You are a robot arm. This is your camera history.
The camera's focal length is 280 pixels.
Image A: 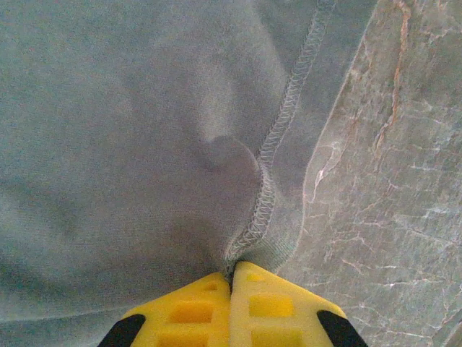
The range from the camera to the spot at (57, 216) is 0.09 m.
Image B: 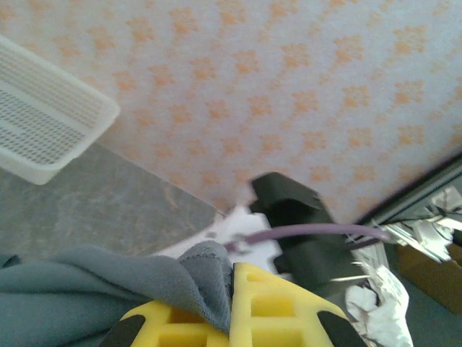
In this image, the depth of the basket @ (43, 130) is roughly 0.63 m.
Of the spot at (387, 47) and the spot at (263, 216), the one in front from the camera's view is the spot at (263, 216).
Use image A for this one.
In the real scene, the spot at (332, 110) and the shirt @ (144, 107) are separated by 0.07 m, point to point.
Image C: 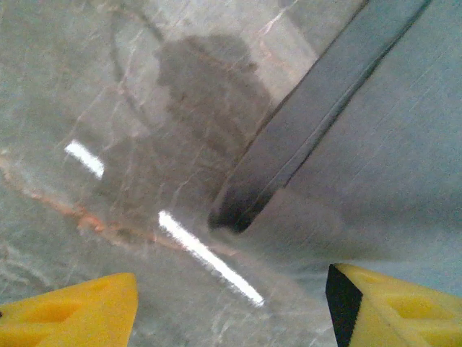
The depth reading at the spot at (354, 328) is 0.08 m.
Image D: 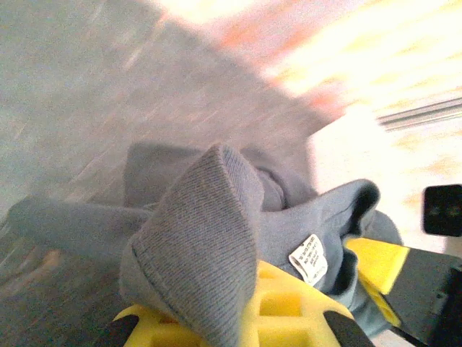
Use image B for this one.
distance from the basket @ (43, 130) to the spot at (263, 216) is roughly 0.62 m
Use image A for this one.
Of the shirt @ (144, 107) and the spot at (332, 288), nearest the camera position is the shirt @ (144, 107).
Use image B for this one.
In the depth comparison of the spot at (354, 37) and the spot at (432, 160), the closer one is the spot at (354, 37).
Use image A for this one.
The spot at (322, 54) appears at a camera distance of 0.11 m.
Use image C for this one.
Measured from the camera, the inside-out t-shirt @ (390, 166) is 0.11 m away.
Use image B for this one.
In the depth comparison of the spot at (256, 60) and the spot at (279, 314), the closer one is the spot at (279, 314).
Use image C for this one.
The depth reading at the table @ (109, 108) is 0.09 m.
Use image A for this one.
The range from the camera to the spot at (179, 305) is 0.07 m.
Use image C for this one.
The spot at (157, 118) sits 0.09 m from the camera.
